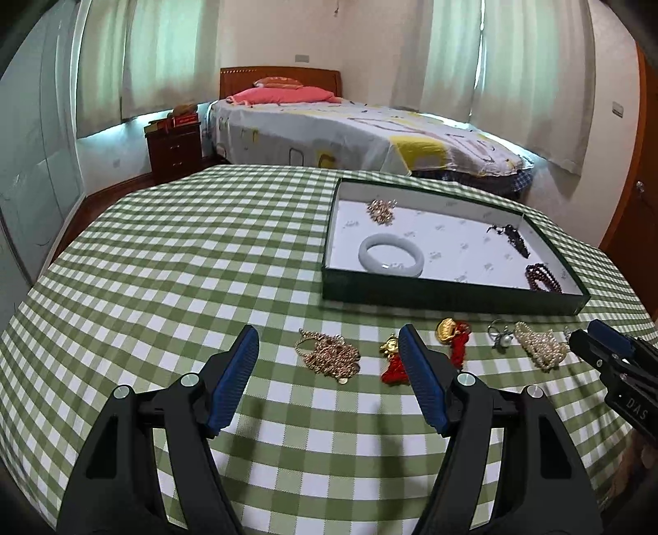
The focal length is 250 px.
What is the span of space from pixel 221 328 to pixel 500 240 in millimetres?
382

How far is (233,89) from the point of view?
5.857ft

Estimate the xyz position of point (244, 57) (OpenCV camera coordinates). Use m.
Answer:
(-0.808, -1.962, 1.691)

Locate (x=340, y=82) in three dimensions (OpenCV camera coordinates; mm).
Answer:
(128, -2094, 2360)

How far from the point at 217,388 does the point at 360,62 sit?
2.966 metres

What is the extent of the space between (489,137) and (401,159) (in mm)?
1428

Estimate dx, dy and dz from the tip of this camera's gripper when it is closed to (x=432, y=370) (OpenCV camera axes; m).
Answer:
(0.037, 0.003, -0.050)

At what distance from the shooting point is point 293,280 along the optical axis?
0.228 meters

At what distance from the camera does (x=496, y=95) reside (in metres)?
1.141

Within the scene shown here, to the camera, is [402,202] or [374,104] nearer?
[402,202]

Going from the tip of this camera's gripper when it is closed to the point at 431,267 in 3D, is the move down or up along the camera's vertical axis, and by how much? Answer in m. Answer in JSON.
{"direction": "up", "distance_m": 0.033}

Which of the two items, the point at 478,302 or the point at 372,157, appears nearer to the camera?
the point at 478,302

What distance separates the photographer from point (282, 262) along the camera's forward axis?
246 millimetres

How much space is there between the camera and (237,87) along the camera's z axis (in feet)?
5.881

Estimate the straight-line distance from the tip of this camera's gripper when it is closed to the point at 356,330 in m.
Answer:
0.064

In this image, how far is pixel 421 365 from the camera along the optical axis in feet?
0.284

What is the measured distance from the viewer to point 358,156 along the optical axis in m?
0.603

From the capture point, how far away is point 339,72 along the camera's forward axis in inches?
89.80

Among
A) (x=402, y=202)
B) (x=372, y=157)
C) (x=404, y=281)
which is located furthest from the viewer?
(x=372, y=157)

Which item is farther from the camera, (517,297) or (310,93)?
(310,93)

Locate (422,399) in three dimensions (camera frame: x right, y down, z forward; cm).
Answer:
(3.4, 4.9, 8.0)

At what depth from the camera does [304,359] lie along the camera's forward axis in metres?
0.165

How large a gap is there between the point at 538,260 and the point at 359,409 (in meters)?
0.348

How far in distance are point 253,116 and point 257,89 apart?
98.8 cm

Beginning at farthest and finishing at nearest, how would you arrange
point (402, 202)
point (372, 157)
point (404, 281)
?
point (372, 157) → point (402, 202) → point (404, 281)

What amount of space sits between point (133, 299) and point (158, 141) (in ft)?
6.325

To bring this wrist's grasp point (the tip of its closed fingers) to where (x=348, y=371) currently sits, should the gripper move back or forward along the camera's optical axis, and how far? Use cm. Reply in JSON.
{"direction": "forward", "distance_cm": 2.7}
